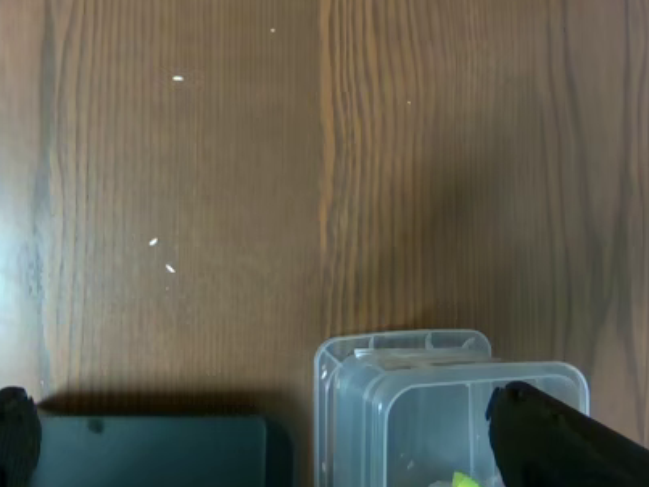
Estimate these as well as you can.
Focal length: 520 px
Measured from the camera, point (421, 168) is 16.5 inches away.
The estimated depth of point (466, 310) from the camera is 17.0 inches.
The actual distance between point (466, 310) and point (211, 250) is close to 8.2 inches.
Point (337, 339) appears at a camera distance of 15.4 inches.
